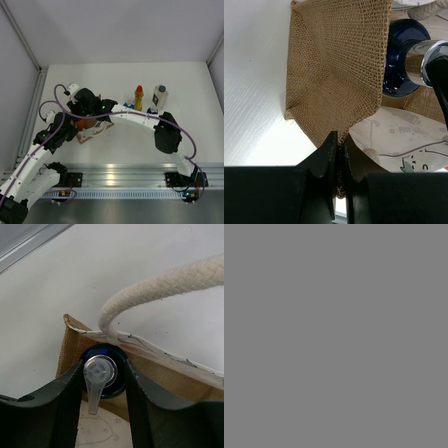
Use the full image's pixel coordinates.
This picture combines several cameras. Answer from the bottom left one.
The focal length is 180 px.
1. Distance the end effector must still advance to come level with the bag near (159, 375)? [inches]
2.4
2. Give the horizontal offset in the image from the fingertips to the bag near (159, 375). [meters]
0.087 to the right
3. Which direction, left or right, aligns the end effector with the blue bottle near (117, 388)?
right
